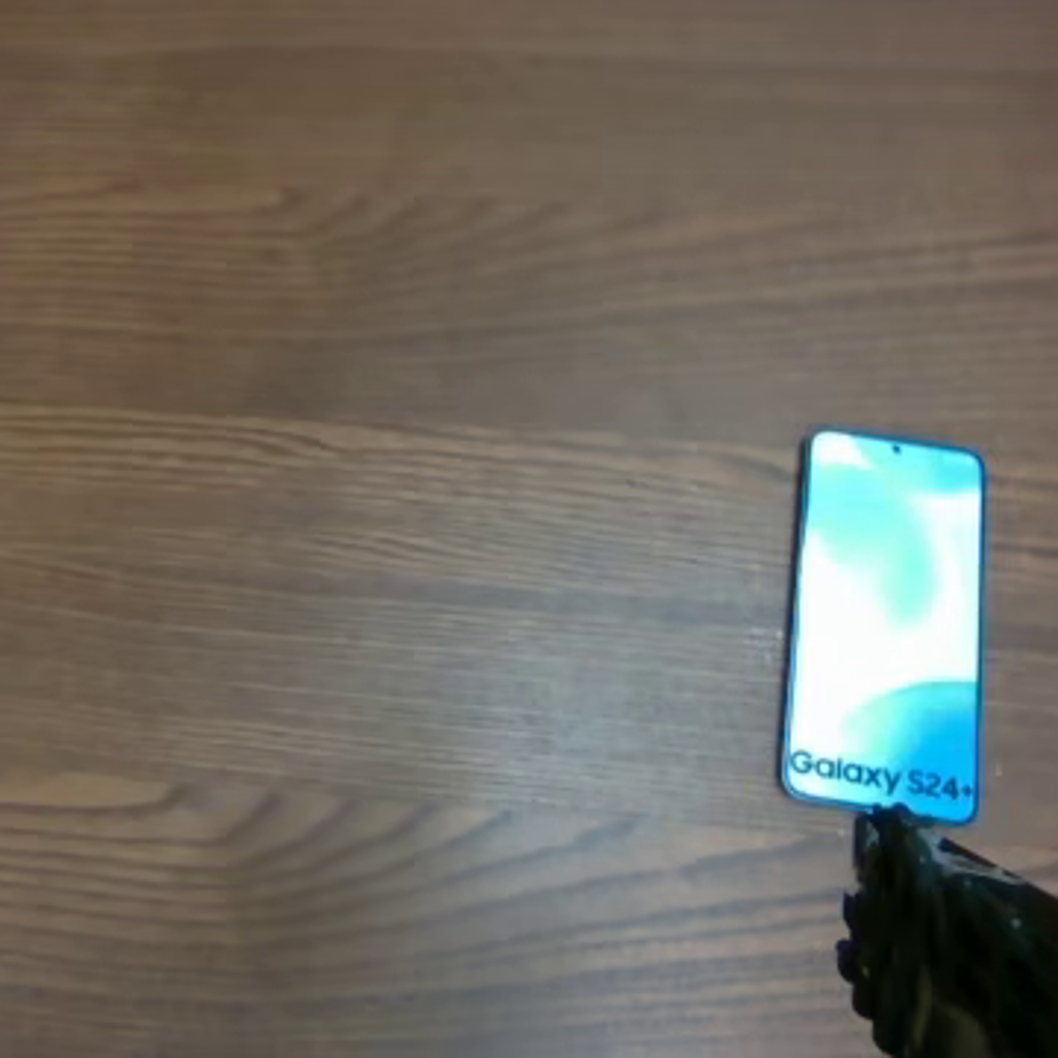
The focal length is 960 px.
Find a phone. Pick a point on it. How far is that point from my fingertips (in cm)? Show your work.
Where the fingertips would meet: at (407, 868), depth ≈ 9.5 cm
Phone: at (880, 745), depth ≈ 37.8 cm
Forward = object depth − fingertip depth = 37.8 − 9.5 = 28.3 cm
Right of the fingertips ≈ 18.5 cm
Down from the fingertips ≈ 5.2 cm
Total distance = √(forward² + right² + down²) = √(28.3² + 18.5² + 5.2²) = 34.2 cm
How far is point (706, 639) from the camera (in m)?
0.400
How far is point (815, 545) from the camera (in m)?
0.404
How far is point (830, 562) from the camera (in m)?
0.402
